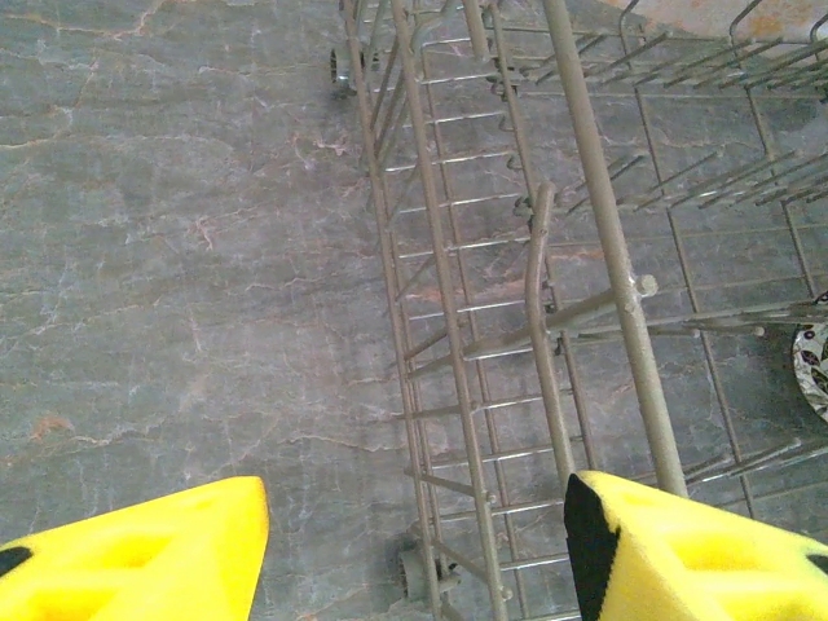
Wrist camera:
whats the distance gripper tips -> the dish rack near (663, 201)
A: 0.22 m B: 0.76 m C: 0.40 m
C
